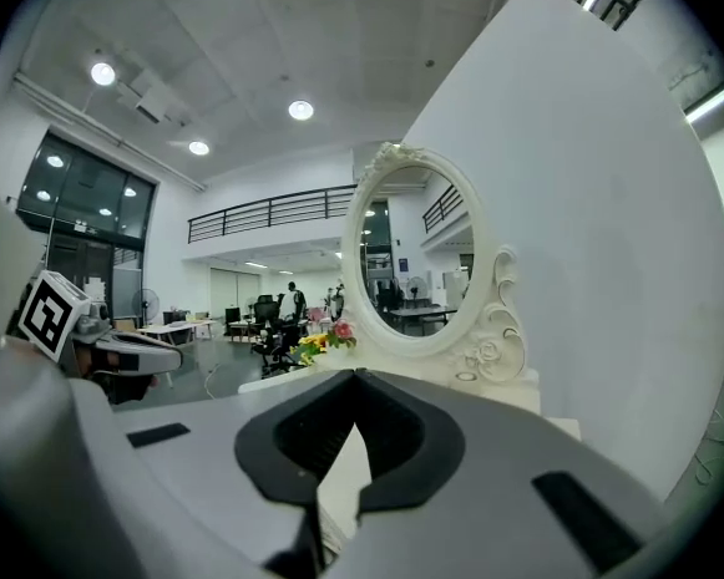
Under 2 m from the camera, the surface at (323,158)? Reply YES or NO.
NO.
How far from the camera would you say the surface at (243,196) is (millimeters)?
4185 mm.
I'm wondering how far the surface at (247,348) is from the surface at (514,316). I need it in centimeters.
448.0 cm.
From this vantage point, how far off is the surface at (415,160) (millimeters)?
501 mm.
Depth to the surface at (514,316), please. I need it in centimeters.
35.8 cm.
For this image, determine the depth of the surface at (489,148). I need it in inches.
13.6 in.
